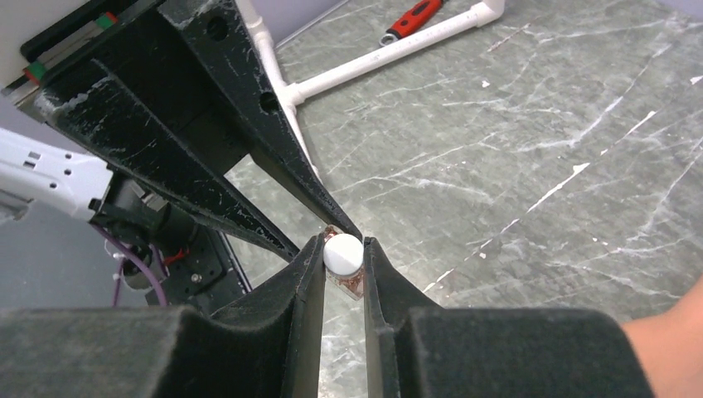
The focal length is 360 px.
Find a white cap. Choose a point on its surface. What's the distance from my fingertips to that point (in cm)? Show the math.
Where the fingertips would meet: pixel (344, 242), depth ≈ 14.9 cm
White cap: pixel (342, 252), depth ≈ 13.3 cm
Forward = object depth − fingertip depth = 13.3 − 14.9 = -1.6 cm
Right of the fingertips ≈ 0.0 cm
Down from the fingertips ≈ 0.2 cm
Total distance = √(forward² + right² + down²) = √((-1.6)² + 0.0² + 0.2²) = 1.6 cm
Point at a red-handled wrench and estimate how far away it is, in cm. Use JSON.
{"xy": [414, 18], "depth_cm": 59.8}
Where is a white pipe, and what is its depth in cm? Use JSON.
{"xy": [438, 33], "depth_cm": 56.2}
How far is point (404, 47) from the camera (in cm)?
56.4
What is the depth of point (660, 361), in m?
0.31
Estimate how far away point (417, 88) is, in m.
0.55
